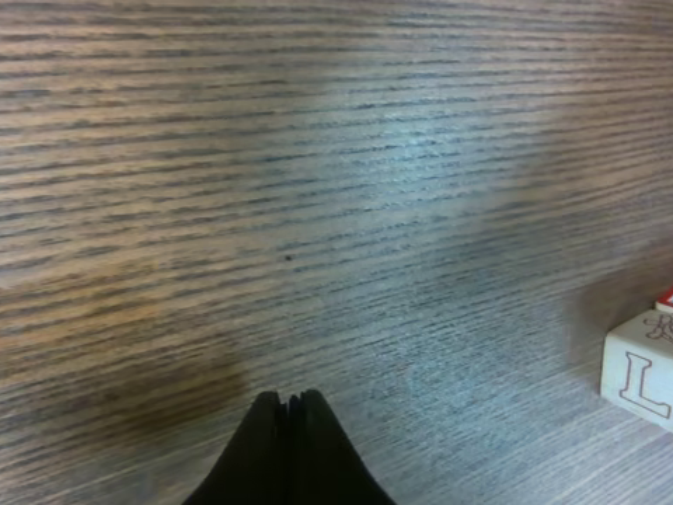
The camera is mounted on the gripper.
Question: How far is pixel column 96, row 295 from me, looking through this camera? Measure in centimetres. Digits only.
Answer: 8.1

Question: Distance between pixel column 96, row 295 and pixel column 187, row 112 please
Measure in centimetres. Digits only.
Answer: 3.8

Question: Estimate the camera's range to pixel column 574, row 84. Measure in centimetres. Digits only.
Answer: 13.7

Question: What is the distance between the camera and pixel column 27, row 170? Measure in centimetres. Digits only.
Answer: 7.1

Question: Say how far pixel column 574, row 84 is from pixel column 27, row 170. Measure in centimetres. Digits only.
Answer: 14.1

Question: What's the distance from my viewpoint to pixel column 585, row 303? Measure in centimetres. Digits only.
Answer: 16.7

Question: What's the distance between pixel column 585, row 303 and pixel column 377, row 229? Measure in centimetres. Digits only.
Answer: 9.7

Question: Tell me whether pixel column 187, row 112 is closer to the camera than pixel column 377, row 229. Write 1 for yes and 0 for no.
Answer: 1

